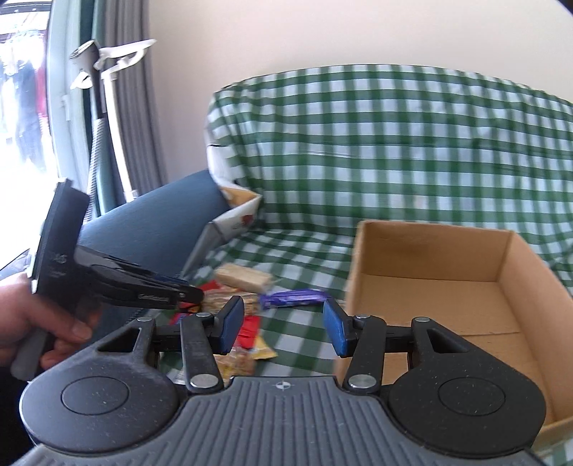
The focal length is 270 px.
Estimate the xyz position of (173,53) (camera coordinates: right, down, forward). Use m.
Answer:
(-0.430, -0.727, 0.786)

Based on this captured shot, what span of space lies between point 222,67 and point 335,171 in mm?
583

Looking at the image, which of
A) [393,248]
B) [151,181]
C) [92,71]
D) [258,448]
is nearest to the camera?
[258,448]

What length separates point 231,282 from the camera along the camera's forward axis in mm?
496

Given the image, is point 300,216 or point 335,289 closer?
point 335,289

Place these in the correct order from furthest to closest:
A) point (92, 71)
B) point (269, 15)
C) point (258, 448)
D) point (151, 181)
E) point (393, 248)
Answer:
point (151, 181) → point (269, 15) → point (92, 71) → point (393, 248) → point (258, 448)

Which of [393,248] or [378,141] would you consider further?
[378,141]

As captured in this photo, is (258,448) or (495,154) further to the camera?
(495,154)

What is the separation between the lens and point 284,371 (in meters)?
0.332

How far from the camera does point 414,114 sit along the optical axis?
52.9cm

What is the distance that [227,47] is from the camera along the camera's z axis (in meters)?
0.736

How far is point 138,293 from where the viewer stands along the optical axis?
199 mm

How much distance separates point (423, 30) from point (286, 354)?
0.913m

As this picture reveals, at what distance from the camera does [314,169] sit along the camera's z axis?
59.7cm

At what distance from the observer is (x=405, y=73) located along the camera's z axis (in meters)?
0.519

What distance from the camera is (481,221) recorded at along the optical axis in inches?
20.18

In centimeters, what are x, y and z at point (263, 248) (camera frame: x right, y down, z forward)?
(-4.8, 1.7, 61.4)

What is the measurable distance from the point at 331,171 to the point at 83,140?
2.875 ft

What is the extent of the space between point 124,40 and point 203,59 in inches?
13.11

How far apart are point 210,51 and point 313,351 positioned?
0.972 m

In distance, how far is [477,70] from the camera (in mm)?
525

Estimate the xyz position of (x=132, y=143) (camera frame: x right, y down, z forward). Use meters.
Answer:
(-0.567, -0.363, 0.840)

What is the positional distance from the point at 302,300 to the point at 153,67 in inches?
41.94
